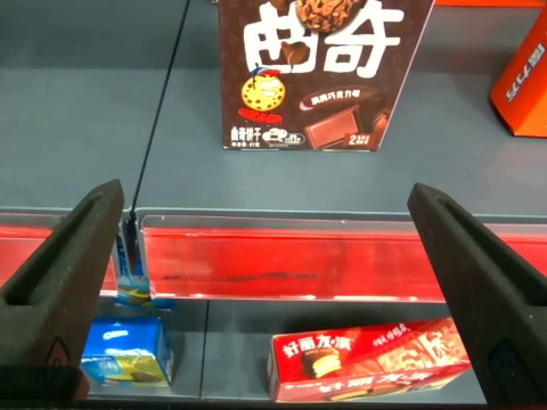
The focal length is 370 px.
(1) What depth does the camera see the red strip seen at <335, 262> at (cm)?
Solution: About 19.1cm from the camera.
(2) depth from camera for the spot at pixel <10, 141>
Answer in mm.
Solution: I'd estimate 206mm.
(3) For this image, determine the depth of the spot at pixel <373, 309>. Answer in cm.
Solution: 53.6cm or so.
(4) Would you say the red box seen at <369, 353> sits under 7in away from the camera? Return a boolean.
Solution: false
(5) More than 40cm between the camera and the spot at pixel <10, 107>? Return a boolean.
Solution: false
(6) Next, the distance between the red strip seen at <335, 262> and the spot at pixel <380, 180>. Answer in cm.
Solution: I get 5.0cm.
